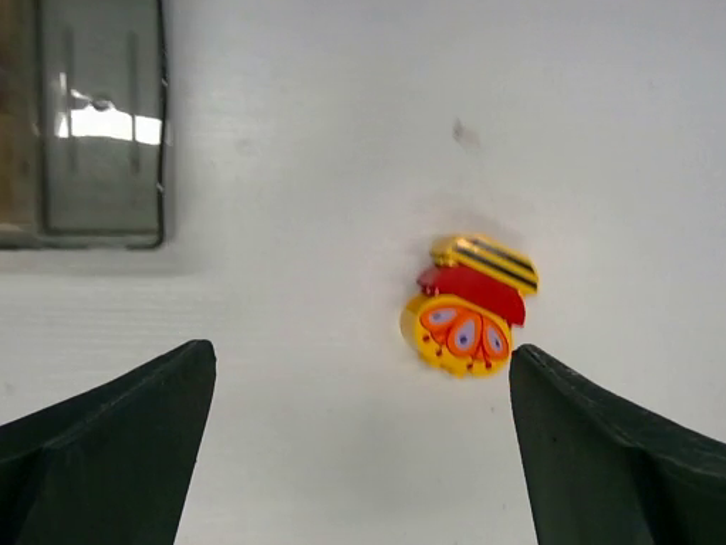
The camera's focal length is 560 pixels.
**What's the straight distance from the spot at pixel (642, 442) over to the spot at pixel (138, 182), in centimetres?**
That's roughly 29.2 cm.

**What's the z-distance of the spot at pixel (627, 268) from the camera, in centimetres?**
37.4 cm, roughly.

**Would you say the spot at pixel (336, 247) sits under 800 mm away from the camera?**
Yes

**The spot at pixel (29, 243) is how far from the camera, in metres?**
Around 0.300 m.

